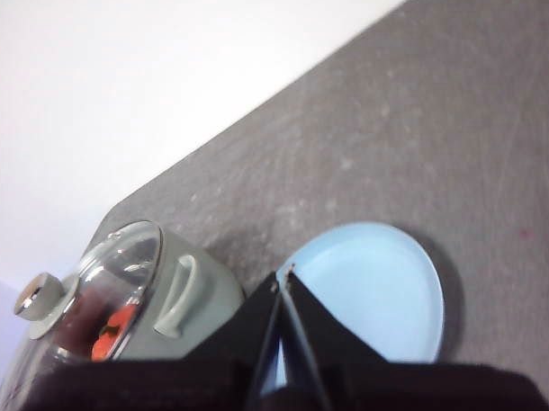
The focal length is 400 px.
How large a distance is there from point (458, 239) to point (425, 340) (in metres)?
0.092

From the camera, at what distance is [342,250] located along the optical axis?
41.4cm

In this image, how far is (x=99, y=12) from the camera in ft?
2.488

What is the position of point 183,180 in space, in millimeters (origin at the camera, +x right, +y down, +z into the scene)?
(-199, -55, 887)

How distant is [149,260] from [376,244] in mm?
275

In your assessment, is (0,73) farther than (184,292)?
Yes

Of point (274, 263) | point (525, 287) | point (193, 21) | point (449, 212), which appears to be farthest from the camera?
point (193, 21)

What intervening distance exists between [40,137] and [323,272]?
851 mm

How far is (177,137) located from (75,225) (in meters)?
0.480

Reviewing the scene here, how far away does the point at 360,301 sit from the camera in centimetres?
37.1

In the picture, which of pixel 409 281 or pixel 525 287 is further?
pixel 409 281

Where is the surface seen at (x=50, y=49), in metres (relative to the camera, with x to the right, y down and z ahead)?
(-0.446, -0.312, 0.821)

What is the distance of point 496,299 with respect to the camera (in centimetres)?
29.4

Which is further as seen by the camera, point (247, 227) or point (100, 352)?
point (247, 227)

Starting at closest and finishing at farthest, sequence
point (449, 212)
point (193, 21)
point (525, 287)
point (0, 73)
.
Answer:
1. point (525, 287)
2. point (449, 212)
3. point (193, 21)
4. point (0, 73)

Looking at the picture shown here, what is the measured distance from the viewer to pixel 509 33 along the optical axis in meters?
0.455

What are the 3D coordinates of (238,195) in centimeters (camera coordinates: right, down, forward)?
(-6.0, -1.6, 66.5)

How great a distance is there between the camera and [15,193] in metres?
1.113

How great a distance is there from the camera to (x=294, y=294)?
112 millimetres

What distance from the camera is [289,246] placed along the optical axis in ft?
1.616

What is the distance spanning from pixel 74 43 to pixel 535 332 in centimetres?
87.9

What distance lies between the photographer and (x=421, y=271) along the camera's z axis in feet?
1.105

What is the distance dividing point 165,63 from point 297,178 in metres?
0.425
